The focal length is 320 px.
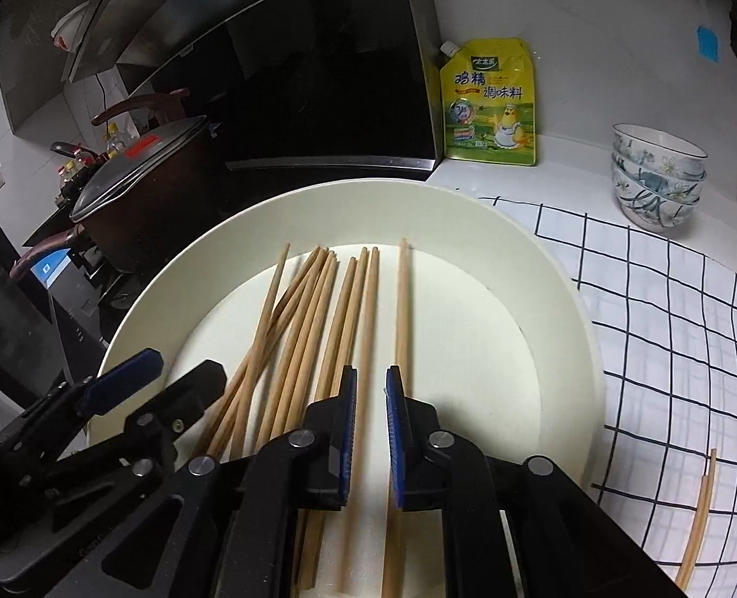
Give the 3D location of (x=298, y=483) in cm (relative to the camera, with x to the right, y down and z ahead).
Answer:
(-1.7, 4.3, 6.5)

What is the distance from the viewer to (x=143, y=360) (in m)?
0.144

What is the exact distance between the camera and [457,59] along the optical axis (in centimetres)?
31.6

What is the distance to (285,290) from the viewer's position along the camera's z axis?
0.251 metres

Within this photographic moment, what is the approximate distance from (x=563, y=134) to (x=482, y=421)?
1.275 feet

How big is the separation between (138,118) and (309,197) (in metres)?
0.924

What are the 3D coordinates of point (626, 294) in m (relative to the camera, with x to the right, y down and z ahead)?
(0.214, -0.005, 0.200)

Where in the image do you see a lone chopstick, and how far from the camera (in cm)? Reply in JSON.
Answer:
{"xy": [401, 303], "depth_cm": 21.2}

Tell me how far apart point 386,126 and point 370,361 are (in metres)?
0.333

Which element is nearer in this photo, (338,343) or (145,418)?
(145,418)

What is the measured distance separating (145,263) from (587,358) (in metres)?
0.356

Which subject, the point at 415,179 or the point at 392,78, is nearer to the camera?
the point at 392,78

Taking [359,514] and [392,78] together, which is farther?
[392,78]

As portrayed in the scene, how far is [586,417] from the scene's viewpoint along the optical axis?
94mm

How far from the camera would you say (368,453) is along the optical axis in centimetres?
15.4

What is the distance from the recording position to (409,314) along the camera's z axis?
0.210m

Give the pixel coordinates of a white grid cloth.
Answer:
(679, 339)

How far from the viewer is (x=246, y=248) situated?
256mm

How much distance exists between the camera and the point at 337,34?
30.0 centimetres
